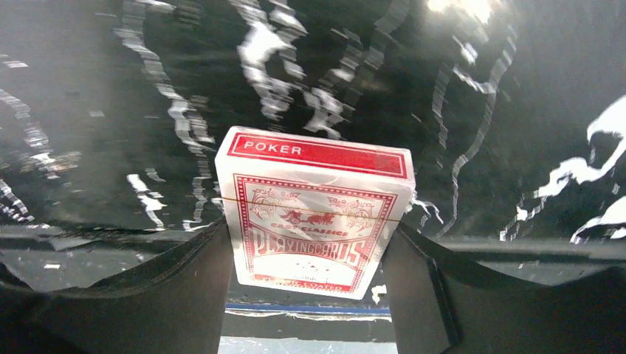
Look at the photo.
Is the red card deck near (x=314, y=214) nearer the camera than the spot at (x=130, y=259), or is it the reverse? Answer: The red card deck near (x=314, y=214).
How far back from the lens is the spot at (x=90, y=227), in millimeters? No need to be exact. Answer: 193 millimeters.
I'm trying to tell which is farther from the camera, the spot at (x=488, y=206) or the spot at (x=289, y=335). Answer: The spot at (x=289, y=335).
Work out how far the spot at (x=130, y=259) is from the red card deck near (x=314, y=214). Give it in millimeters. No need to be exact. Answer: 169 millimeters.
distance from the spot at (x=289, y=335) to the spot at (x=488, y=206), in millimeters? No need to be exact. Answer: 205 millimeters.
